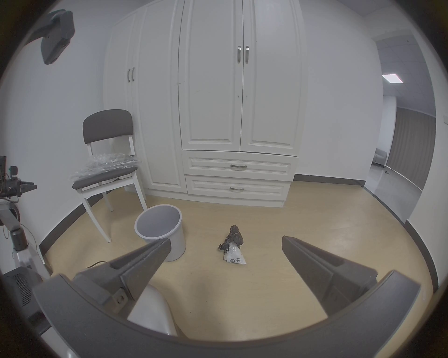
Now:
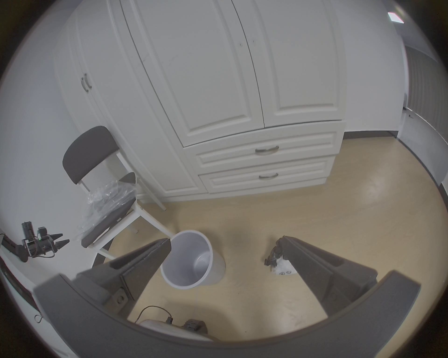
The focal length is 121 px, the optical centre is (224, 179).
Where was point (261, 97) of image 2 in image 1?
[241, 131]
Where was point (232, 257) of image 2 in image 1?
[193, 243]
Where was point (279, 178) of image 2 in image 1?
[244, 193]
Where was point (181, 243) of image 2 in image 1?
[157, 212]
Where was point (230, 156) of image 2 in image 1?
[212, 166]
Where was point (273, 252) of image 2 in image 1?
[227, 238]
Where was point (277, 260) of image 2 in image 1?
[229, 245]
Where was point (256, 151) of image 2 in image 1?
[231, 166]
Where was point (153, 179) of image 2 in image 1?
[147, 169]
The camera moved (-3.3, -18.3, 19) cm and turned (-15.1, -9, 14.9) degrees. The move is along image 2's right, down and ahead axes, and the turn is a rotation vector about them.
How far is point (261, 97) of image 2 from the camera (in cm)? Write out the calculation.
Same point in image 1: (241, 131)
Lens distortion: too large to triangulate
Depth by eye ≈ 39.5 cm
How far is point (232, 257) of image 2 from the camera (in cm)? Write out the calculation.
Same point in image 1: (193, 243)
Lens distortion: too large to triangulate
Depth by eye ≈ 54.8 cm
